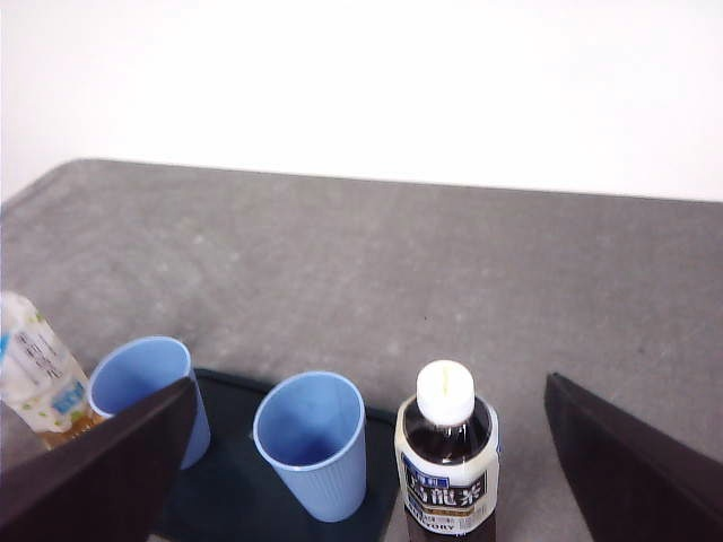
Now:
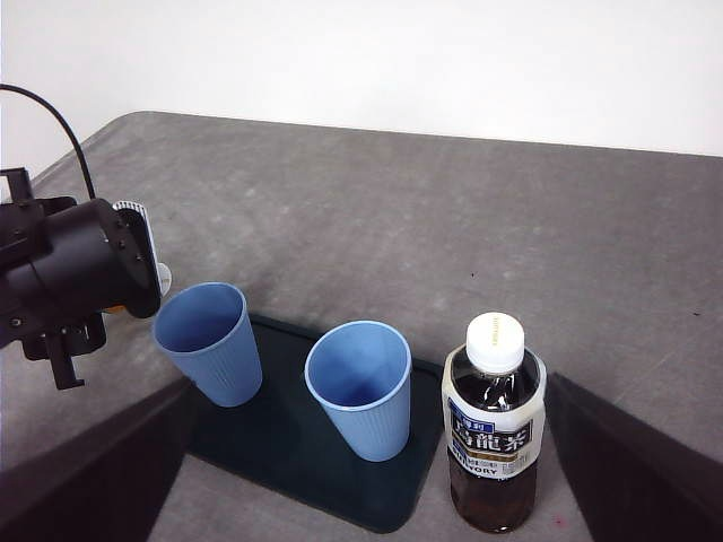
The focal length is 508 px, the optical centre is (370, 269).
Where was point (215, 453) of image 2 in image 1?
[158, 523]
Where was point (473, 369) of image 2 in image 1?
[425, 422]
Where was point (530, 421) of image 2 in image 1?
[484, 473]
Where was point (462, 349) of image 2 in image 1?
[414, 400]
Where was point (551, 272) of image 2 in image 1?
[501, 313]
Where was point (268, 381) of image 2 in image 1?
[216, 440]
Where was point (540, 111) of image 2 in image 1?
[483, 157]
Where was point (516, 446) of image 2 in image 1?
[472, 500]
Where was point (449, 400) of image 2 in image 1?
[402, 455]
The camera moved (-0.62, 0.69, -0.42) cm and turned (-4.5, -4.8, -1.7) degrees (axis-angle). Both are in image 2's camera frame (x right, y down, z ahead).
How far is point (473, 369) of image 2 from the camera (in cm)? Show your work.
In image 1: (425, 422)
Lens distortion: small
Without the rotation = (425, 422) rotated by (4.5, 4.8, 1.7) degrees = (463, 383)
Parallax in y = 383 - 369 = 14 px
Pixels from centre = 383 - 269 = 114 px
Depth = (focal length * move down - pixels from centre * move ahead) / parallax = (508 * 0.69 - 114 * (-0.42)) / 14 = (350.52 - (-47.88)) / 14 = 398.4 / 14 = 28.5 cm
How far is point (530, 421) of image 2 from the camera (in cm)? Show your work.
In image 1: (484, 473)
Lens distortion: small
Without the rotation = (484, 473) rotated by (4.5, 4.8, 1.7) degrees = (520, 436)
Parallax in y = 436 - 421 = 15 px
Pixels from centre = 436 - 269 = 167 px
Depth = (focal length * move down - pixels from centre * move ahead) / parallax = (508 * 0.69 - 167 * (-0.42)) / 15 = (350.52 - (-70.14)) / 15 = 420.66 / 15 = 28.0 cm
